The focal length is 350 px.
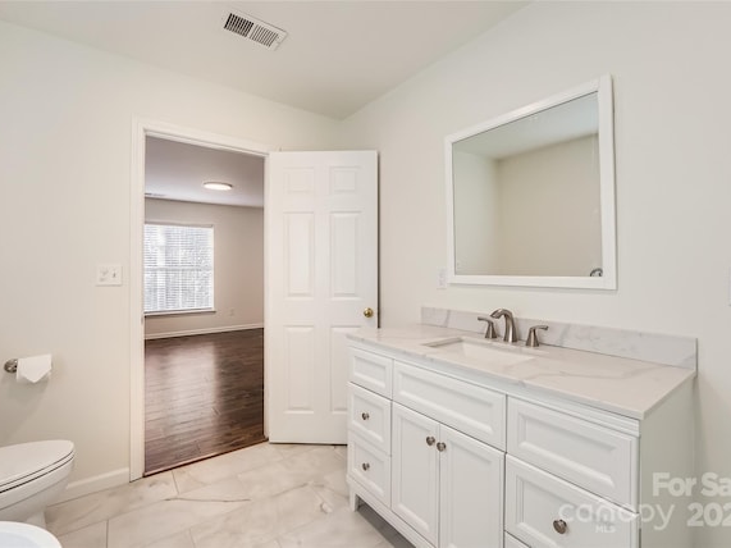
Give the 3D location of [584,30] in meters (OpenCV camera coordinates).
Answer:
(0.90, -1.00, 1.41)

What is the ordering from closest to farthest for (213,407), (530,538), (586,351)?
1. (530,538)
2. (586,351)
3. (213,407)

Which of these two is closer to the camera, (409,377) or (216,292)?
(409,377)

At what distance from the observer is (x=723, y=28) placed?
3.53 ft

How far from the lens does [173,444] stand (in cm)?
245

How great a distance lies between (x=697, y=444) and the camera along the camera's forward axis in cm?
113

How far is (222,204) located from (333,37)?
215 inches

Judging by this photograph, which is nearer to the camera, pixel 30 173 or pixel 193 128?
pixel 30 173

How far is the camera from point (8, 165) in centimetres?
177

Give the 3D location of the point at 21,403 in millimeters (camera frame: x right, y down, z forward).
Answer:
(-1722, 651, 1804)

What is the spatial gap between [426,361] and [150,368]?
4176mm

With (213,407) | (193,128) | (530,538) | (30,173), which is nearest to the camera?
(530,538)

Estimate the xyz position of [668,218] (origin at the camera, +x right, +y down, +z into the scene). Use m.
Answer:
(1.06, -0.20, 1.20)

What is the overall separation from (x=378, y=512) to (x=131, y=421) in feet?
4.96

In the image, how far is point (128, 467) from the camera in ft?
6.74

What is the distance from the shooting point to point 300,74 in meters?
2.22

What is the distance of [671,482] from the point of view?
980 millimetres

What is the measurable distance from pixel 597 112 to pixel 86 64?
2555mm

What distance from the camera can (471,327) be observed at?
1858mm

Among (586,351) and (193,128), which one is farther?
(193,128)

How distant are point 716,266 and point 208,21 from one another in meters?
2.37

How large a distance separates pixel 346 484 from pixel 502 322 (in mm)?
1252

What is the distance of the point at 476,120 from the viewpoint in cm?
184
